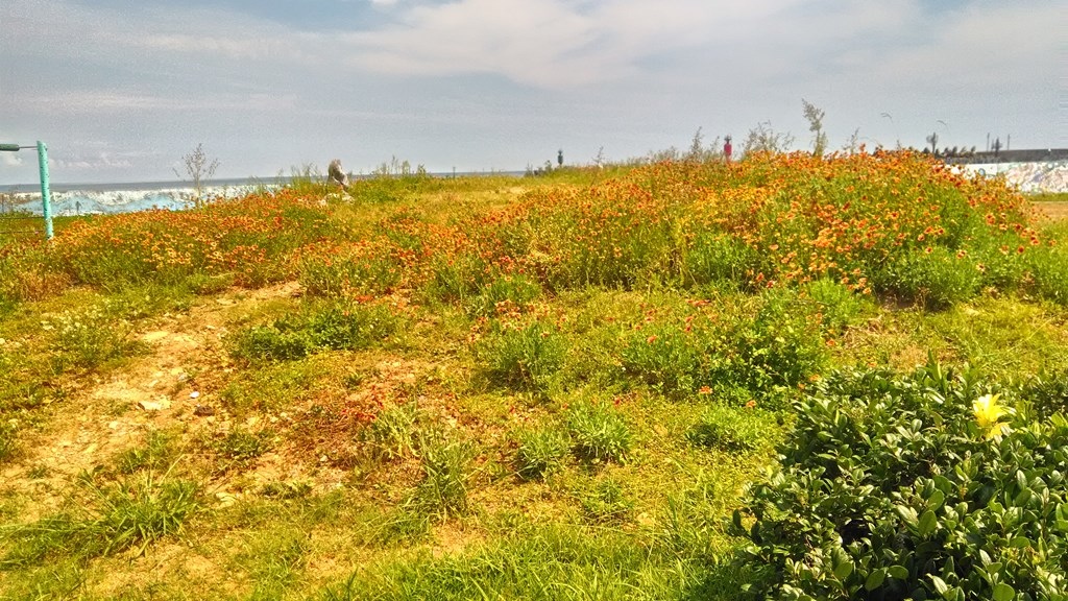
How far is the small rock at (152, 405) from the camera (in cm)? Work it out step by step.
Edge pixels: (138, 405), (170, 402)
True span ≈ 23.9 cm
Span in pixels = √((170 − 138)² + (405 − 402)²) = 32 px
Focal length ≈ 590 px
Distance from the camera = focal length × true span ÷ span in pixels = 590 × 23.9 ÷ 32 = 440.7 cm
